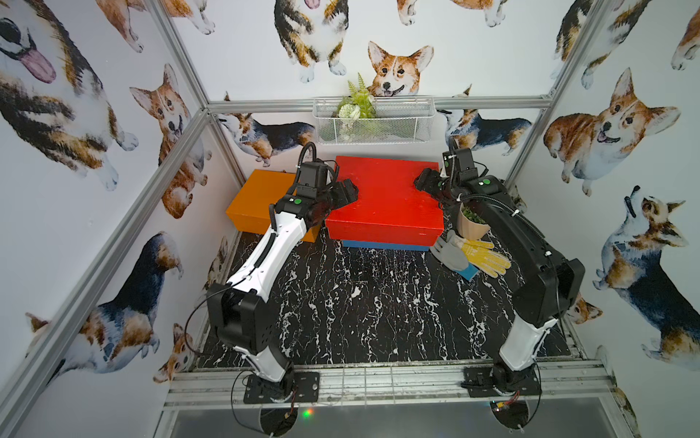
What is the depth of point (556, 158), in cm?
96.8
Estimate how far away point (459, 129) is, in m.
1.060
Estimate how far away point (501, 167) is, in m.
1.189
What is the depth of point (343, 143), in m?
0.927
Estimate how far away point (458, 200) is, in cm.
60.4
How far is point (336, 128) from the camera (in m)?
0.881
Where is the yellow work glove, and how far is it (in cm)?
(476, 253), 101.9 cm
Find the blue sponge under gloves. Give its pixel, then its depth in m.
(470, 271), 0.974 m
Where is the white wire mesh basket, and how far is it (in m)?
(408, 119), 0.857 m
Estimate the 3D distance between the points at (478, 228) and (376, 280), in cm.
41.5
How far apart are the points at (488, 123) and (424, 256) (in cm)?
55.8
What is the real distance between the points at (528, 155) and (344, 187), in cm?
81.5
